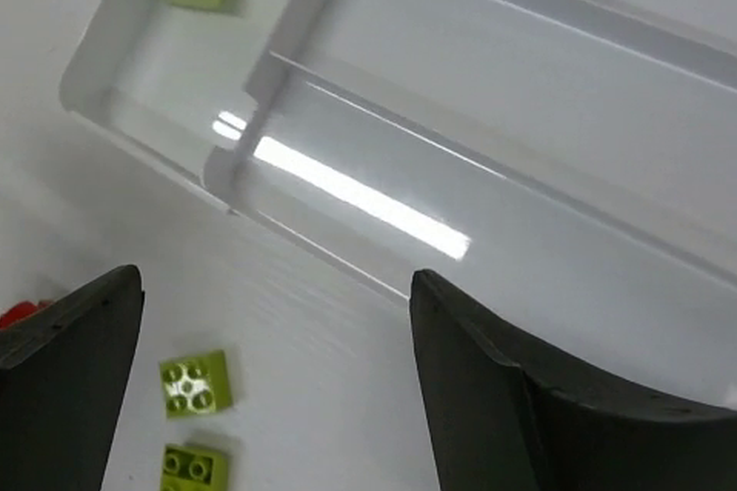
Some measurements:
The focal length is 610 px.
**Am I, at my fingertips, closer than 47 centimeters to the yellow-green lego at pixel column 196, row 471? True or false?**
true

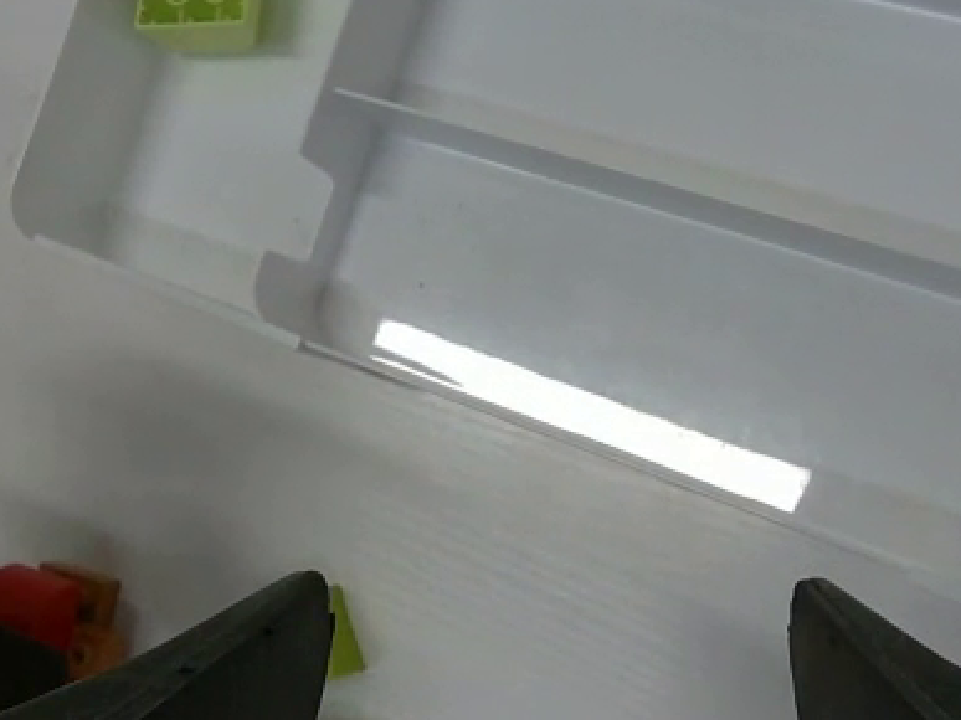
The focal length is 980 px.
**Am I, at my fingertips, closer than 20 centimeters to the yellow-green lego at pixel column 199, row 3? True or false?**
false

